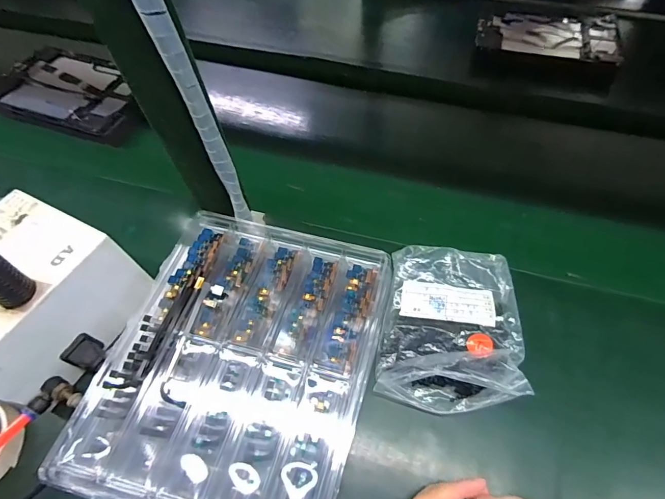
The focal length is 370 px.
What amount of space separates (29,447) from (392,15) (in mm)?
1004

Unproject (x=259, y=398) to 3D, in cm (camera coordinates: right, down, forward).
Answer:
(-6.3, 13.3, 32.6)

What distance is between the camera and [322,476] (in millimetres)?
293

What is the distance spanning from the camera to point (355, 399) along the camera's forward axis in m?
0.327

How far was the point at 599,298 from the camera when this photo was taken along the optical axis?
379 millimetres

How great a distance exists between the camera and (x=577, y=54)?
2.055ft

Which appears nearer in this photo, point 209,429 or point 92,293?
point 209,429

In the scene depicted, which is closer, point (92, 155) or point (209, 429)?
point (209, 429)

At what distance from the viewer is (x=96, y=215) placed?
0.511 metres

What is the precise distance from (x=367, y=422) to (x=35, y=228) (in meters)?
0.360

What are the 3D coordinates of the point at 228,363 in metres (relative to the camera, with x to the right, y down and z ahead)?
(-0.093, 0.105, 0.340)

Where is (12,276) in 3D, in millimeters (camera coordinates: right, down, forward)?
(-254, 24, 319)

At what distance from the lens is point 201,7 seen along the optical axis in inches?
35.23

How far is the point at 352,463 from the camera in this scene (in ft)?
1.075

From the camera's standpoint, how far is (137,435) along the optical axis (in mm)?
316

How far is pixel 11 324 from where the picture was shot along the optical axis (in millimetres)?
314

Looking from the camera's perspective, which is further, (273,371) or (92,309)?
(92,309)

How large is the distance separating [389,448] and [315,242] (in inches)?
8.64

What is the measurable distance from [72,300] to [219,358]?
14.2cm

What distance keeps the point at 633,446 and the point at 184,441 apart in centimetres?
40.3

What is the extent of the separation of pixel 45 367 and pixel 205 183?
225mm
